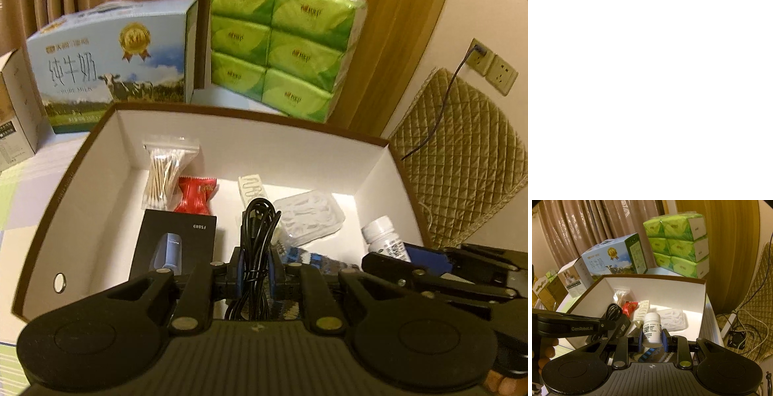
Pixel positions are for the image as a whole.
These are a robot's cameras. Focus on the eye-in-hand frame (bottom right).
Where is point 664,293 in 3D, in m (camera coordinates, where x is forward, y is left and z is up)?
(0.313, -0.033, 0.031)

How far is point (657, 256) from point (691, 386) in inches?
21.33

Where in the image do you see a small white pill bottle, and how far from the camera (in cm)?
(652, 329), 13.3 cm

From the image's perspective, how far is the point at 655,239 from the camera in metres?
0.44

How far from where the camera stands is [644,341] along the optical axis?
0.13 meters

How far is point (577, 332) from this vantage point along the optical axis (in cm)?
10.4

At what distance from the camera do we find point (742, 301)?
571 mm

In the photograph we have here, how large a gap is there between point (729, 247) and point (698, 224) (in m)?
0.30

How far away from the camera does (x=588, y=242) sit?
1156mm

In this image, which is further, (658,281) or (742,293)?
(742,293)

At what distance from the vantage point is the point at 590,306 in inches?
13.53

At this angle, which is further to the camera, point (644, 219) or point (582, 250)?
point (582, 250)

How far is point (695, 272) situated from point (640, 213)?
1.10 meters

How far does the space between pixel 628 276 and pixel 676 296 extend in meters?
0.15

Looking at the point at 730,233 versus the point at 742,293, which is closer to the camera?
the point at 730,233

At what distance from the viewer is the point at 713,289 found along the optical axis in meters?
0.63

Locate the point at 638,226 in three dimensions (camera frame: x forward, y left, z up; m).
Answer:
(1.042, 0.150, 0.869)

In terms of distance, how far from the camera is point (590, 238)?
1096 mm
